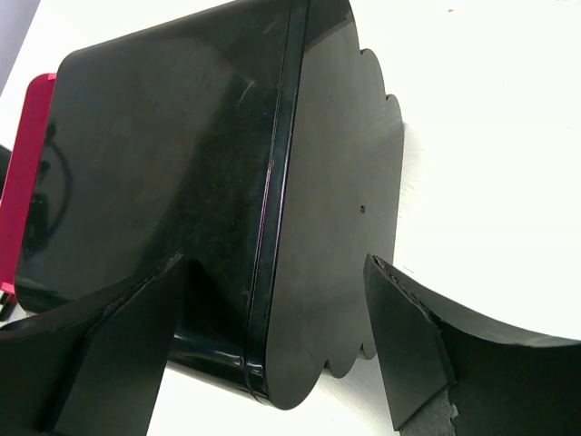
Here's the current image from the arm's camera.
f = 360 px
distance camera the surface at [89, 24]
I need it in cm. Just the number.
58.5

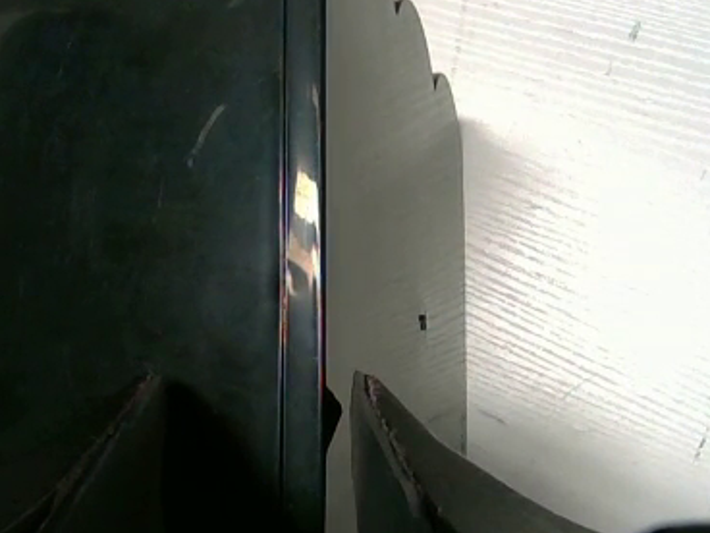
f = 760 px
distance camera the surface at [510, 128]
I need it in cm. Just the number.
32.3

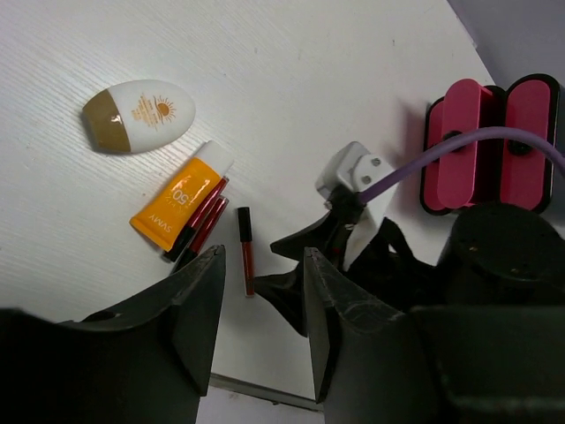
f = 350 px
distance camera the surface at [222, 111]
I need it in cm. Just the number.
37.5

